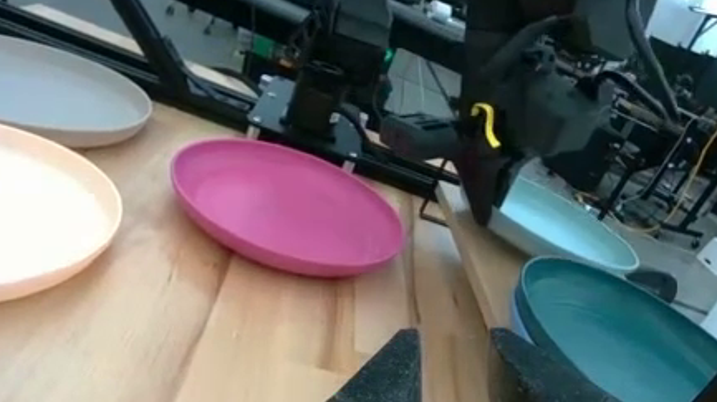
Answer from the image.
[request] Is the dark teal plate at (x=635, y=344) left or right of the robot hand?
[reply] Confirmed: right.
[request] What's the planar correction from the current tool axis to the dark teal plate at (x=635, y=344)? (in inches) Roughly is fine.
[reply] Shift 6 in right and 6 in down.
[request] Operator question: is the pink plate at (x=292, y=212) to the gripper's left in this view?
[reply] Yes.
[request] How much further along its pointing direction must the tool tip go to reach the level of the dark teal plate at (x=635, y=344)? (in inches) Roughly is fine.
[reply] Close to 10 in.
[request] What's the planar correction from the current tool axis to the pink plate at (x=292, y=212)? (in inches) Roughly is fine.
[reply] It's 5 in left and 3 in down in the gripper's frame.
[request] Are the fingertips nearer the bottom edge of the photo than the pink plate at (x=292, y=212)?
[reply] Yes.
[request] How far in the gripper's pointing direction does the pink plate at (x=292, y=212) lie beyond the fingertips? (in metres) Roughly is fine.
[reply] I'd say 0.36 m.
